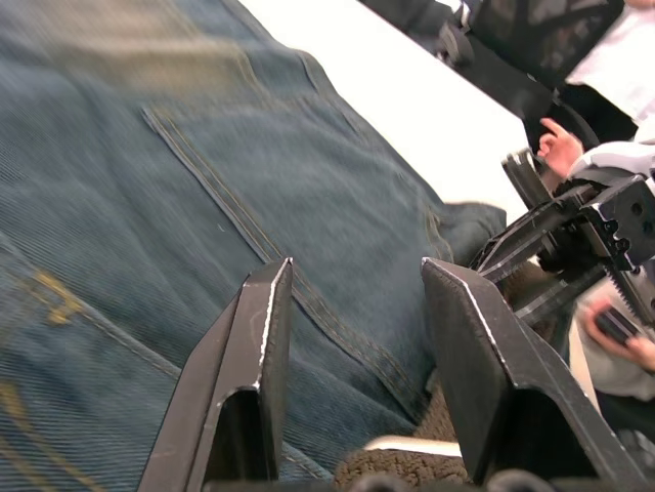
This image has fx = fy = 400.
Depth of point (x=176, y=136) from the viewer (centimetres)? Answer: 19.2 cm
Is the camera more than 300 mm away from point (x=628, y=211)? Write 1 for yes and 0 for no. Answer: 0
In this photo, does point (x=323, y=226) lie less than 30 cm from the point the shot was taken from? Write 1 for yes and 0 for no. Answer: 1
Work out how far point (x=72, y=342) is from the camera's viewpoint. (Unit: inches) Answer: 4.5 in
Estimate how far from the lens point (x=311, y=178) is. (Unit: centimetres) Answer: 22.3 cm
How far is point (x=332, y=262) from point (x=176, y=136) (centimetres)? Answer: 9.5 cm
